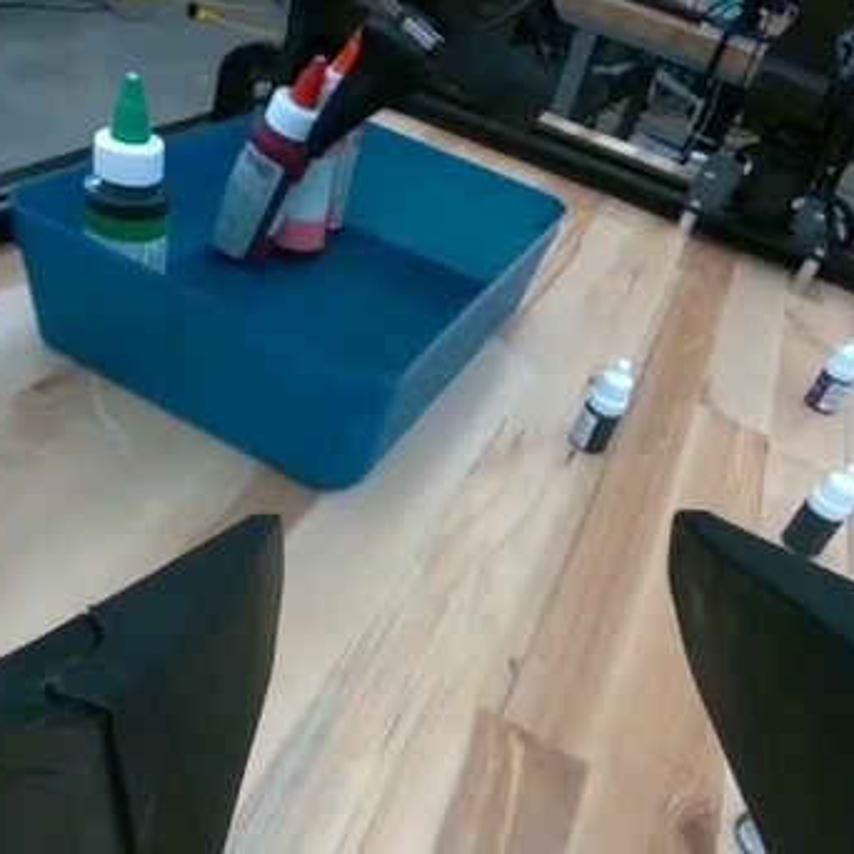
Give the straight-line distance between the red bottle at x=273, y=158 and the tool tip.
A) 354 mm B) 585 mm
A
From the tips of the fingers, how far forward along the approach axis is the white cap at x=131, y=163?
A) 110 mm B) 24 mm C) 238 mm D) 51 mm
C
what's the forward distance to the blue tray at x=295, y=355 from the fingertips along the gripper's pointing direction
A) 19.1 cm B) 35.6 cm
A
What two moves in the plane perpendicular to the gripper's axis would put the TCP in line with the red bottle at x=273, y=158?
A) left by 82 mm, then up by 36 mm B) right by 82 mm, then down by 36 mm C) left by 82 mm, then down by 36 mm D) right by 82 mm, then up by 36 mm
A
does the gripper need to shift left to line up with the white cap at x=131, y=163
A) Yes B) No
A
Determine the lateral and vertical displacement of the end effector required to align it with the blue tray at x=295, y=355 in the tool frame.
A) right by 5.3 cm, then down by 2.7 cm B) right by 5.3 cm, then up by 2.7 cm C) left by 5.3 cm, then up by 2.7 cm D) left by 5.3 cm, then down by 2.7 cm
D
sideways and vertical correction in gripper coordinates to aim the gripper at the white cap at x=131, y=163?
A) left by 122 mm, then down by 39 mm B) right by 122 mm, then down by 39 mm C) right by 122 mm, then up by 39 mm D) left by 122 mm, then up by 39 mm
D
